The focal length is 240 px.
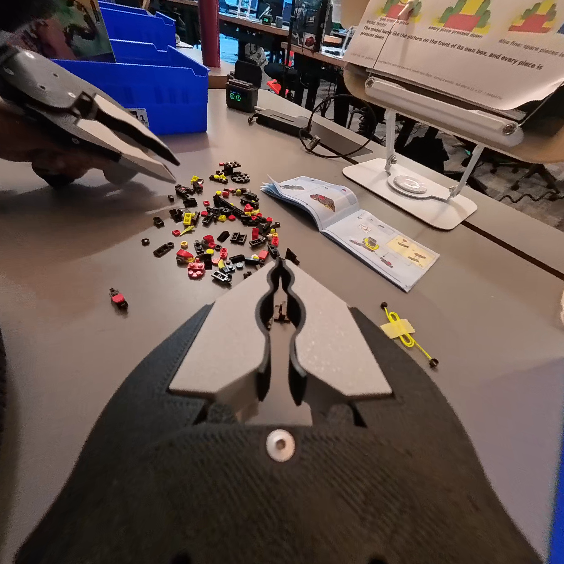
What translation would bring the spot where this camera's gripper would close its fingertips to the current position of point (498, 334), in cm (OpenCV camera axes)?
(23.1, 7.0, 9.9)

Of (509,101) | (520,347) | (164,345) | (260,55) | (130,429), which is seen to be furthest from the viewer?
(260,55)

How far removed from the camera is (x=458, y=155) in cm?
242.9

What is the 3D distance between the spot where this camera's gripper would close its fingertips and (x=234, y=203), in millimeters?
227

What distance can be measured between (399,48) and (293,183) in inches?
8.70

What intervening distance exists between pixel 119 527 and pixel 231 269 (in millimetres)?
223

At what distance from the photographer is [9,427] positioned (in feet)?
0.479

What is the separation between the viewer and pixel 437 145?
175.0 centimetres

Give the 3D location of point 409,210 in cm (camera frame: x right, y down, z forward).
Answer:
(21.4, -12.0, 39.6)

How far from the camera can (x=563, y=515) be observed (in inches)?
5.89

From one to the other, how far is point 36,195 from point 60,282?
16.2 centimetres

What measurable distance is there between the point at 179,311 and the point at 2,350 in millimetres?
119

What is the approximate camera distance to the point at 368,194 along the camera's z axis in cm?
42.1

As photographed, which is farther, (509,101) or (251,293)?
(509,101)

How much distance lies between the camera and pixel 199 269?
24.4 cm

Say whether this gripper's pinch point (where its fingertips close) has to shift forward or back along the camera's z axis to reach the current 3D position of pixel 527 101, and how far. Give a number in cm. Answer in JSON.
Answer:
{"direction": "forward", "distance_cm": 9.8}

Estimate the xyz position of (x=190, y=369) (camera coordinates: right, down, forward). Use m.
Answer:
(-0.027, 0.026, 0.070)

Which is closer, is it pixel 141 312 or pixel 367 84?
pixel 141 312

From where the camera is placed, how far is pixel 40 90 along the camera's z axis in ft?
0.712

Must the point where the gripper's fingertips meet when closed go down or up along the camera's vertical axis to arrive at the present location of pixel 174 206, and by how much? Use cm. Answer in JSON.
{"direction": "up", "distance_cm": 8.6}

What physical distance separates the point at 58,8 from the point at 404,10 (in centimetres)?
49.5

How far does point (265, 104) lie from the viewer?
70.7cm

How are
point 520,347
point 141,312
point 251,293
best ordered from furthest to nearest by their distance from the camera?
1. point 520,347
2. point 141,312
3. point 251,293

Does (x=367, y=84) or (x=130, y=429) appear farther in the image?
(x=367, y=84)

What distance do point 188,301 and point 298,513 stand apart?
0.674ft

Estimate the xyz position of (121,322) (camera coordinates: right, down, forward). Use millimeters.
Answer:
(-136, 34, 201)

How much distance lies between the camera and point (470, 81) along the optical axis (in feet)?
0.924
